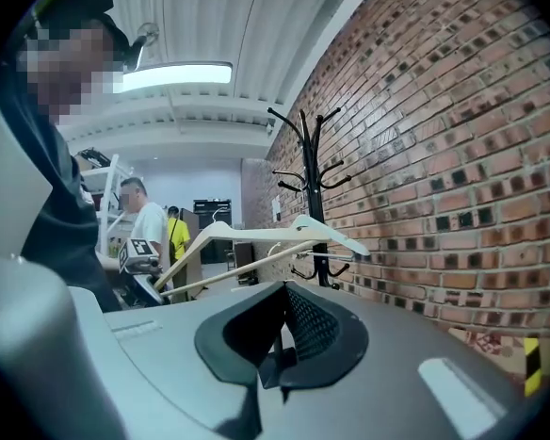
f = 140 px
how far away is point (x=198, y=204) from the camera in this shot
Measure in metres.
About 4.795 metres.
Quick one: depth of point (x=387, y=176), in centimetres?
Estimated at 45.7 centimetres.
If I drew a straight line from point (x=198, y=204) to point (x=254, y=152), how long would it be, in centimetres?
Approximately 363.4 centimetres.
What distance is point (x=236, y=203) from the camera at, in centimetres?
Its depth is about 511.5 centimetres.
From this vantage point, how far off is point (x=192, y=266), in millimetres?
Close to 2707 millimetres.
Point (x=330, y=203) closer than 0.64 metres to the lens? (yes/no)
no
